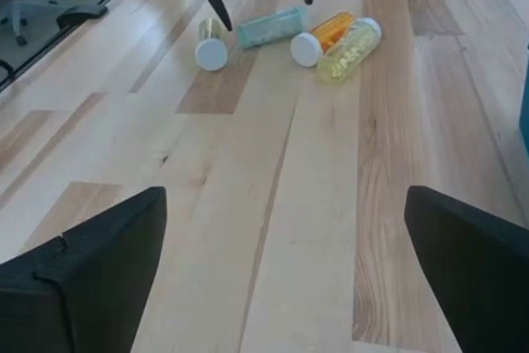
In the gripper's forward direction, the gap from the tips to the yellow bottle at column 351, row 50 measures 8.6 inches.
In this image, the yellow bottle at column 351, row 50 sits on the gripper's right.
